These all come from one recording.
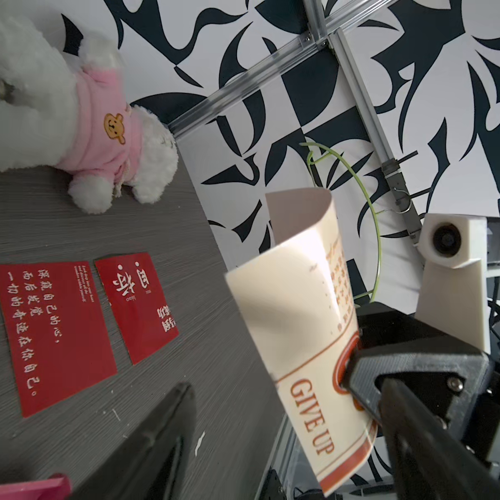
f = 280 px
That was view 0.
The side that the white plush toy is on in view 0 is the left.
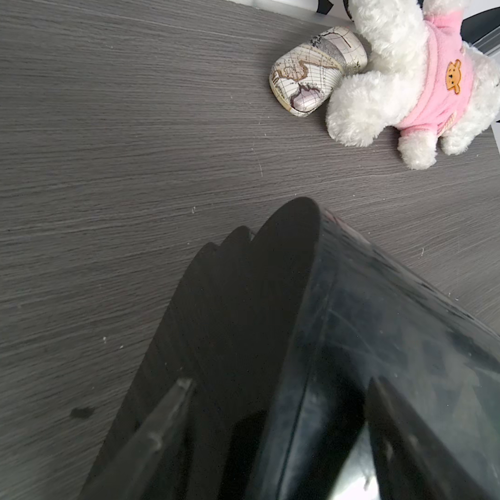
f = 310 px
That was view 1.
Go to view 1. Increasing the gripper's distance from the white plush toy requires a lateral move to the left.
